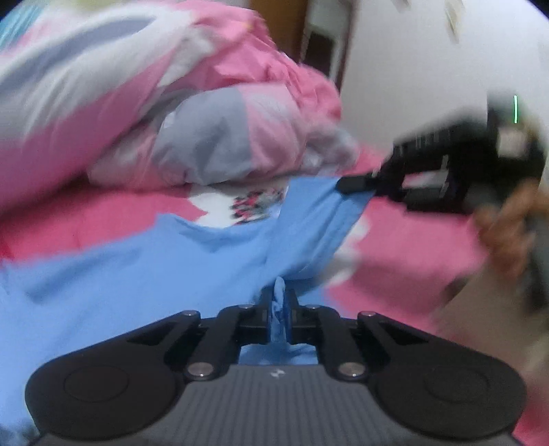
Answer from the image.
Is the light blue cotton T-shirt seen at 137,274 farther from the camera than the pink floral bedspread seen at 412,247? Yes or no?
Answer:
No
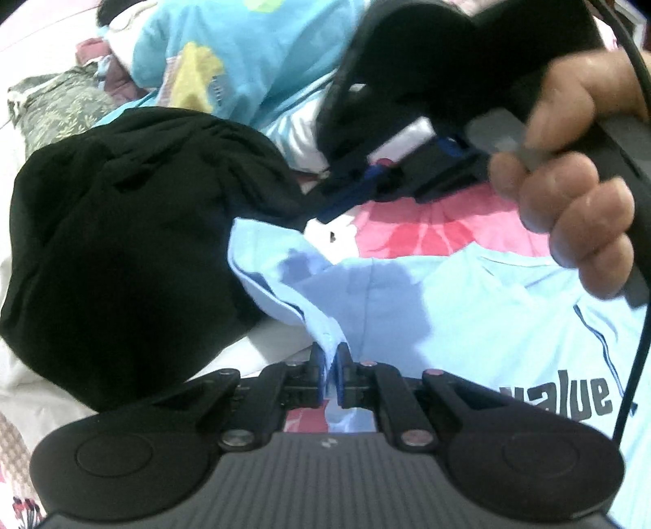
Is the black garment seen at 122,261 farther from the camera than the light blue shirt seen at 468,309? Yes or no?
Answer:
No
